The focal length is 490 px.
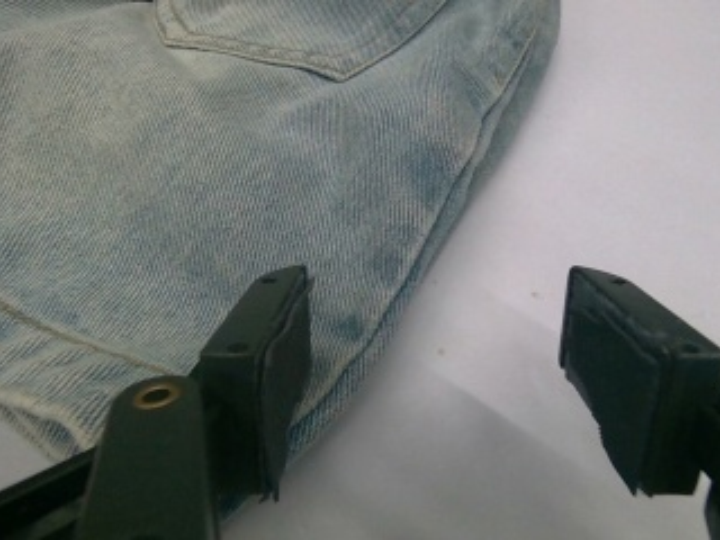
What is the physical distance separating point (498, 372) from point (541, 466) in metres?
0.02

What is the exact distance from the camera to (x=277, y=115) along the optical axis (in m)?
0.16

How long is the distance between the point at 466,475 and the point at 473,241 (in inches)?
2.76

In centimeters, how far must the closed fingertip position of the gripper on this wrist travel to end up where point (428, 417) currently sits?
2.8

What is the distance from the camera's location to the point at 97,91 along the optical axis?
158 mm

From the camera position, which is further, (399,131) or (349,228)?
(399,131)

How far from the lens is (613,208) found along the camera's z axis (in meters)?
0.16

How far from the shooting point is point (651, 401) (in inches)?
2.57

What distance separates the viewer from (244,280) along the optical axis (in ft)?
0.37

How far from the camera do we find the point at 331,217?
4.93 inches

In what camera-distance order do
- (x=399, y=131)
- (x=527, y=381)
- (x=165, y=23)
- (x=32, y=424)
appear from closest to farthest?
(x=32, y=424), (x=527, y=381), (x=399, y=131), (x=165, y=23)

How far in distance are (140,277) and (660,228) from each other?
0.524ft

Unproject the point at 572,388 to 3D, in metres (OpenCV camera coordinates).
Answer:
(0.054, 0.030, 0.120)

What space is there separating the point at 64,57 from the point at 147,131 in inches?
1.82

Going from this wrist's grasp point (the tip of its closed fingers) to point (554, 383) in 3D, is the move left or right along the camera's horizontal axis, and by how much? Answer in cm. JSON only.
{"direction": "right", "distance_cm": 3.2}

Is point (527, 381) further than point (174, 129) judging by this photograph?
No

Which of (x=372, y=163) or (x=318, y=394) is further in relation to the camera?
(x=372, y=163)

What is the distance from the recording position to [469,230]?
15.1 centimetres

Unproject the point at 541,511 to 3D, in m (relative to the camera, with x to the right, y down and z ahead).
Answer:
(0.039, 0.052, 0.101)

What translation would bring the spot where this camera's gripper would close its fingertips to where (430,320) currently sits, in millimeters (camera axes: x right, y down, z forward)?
(2, 7, 17)

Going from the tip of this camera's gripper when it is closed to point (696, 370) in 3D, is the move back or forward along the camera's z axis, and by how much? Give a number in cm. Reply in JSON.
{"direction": "back", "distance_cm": 5.0}

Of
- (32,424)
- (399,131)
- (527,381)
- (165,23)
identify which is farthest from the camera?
(165,23)

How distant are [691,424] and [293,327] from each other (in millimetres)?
61

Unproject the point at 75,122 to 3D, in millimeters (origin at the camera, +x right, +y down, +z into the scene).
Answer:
(-83, -43, 148)

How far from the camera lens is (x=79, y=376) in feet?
0.31

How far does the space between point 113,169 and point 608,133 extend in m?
0.18

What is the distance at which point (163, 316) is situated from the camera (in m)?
0.10
